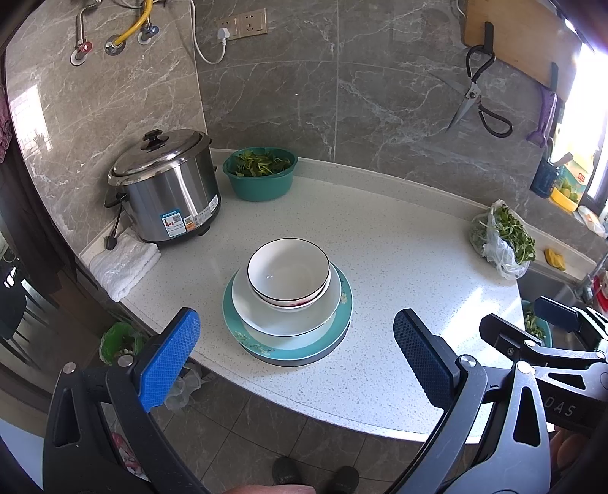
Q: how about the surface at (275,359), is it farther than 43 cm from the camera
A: no
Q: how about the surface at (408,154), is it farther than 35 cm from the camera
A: yes
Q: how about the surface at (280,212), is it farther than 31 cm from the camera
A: yes
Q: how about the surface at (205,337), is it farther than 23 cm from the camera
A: yes
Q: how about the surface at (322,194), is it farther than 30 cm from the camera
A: yes
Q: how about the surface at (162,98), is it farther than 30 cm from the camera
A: yes
